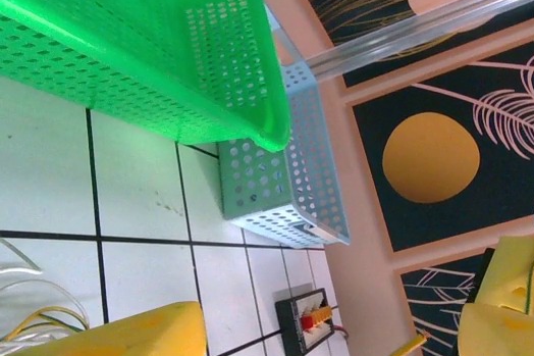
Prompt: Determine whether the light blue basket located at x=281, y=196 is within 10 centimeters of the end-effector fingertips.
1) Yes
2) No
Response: 2

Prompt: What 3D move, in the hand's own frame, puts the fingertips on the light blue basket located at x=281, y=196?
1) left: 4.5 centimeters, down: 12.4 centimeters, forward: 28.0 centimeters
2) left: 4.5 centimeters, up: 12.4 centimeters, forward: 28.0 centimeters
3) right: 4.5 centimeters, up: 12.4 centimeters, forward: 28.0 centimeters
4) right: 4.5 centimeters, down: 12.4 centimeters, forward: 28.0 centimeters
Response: 1

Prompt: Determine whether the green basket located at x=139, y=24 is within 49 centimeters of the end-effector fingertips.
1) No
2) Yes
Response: 2

